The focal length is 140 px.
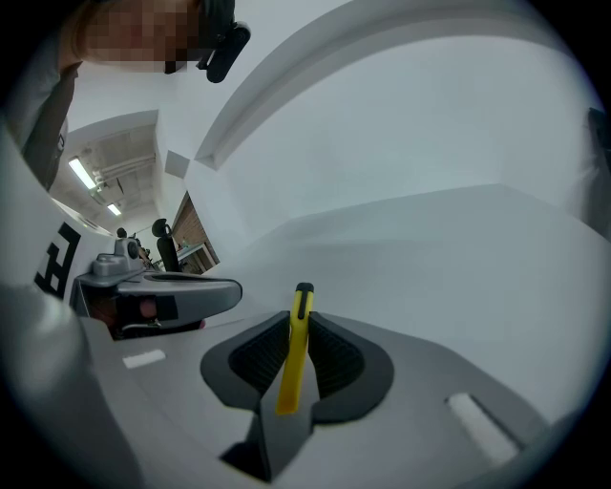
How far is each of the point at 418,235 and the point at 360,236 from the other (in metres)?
0.14

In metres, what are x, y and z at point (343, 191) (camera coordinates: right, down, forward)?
(0.172, -0.232, 0.615)

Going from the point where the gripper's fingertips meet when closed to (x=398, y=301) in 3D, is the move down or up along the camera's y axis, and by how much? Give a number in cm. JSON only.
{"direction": "down", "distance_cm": 2.2}

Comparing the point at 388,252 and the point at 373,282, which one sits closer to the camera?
the point at 373,282

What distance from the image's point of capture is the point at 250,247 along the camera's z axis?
0.60m

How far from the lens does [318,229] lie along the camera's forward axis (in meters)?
0.50

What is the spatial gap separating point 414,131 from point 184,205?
2.83 metres

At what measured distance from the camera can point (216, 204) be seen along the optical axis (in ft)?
3.46

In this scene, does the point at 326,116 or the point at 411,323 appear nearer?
the point at 411,323

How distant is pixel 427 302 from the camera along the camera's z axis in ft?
0.46

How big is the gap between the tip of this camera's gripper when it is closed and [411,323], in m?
0.14

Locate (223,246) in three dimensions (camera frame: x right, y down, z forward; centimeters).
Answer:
(-70.3, 3.2, 115.8)

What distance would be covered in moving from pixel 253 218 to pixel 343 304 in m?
1.00

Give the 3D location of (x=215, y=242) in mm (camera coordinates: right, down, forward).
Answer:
(-844, -11, 1235)

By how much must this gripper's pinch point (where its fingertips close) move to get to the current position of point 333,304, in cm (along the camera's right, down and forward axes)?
(4.9, 3.7, 9.4)

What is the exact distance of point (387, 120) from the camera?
1.255 ft

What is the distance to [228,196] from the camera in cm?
109.9

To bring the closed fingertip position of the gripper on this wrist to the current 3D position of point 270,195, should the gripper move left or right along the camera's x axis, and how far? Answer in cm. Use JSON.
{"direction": "left", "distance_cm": 20.3}

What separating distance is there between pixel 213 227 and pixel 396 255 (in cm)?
131.0

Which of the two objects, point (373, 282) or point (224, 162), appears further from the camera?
point (224, 162)

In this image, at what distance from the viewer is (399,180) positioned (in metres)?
0.47

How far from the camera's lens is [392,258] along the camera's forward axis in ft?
0.78

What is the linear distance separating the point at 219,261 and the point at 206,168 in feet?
5.38

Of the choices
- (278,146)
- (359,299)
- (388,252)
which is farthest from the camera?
(278,146)

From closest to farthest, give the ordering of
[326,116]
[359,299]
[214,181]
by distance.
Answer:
1. [359,299]
2. [326,116]
3. [214,181]

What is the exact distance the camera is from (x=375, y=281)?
0.685ft

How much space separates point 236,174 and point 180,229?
3059 mm
